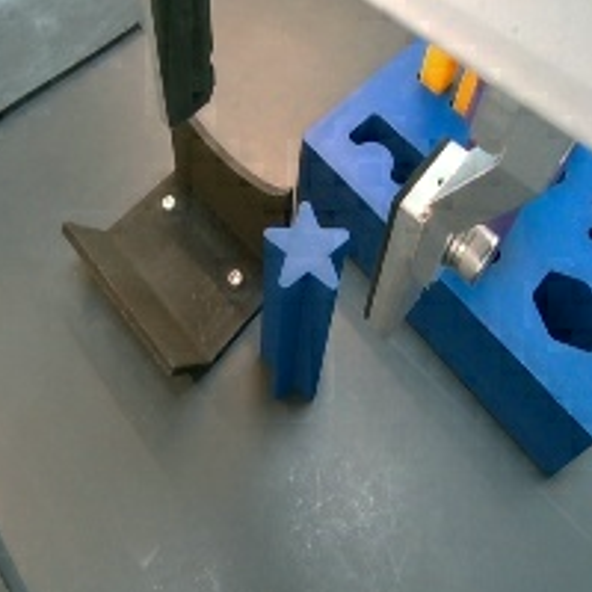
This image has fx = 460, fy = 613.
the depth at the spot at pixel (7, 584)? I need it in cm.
24.6 centimetres
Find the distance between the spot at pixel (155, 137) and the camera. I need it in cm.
39.4 centimetres
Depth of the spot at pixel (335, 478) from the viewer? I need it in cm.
28.7 centimetres
